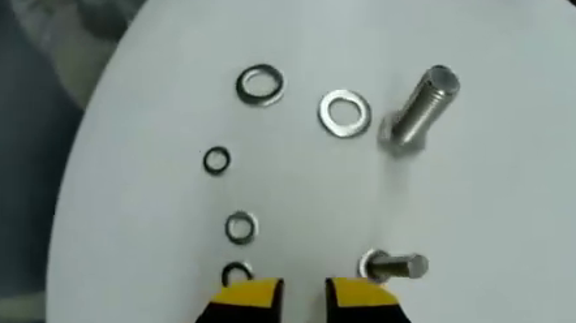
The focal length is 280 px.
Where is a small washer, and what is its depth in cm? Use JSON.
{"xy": [357, 126], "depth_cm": 17.6}
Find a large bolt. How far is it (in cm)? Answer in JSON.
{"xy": [404, 126], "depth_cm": 15.0}
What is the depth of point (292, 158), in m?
0.168
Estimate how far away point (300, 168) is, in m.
0.166
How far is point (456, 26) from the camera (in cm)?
22.2
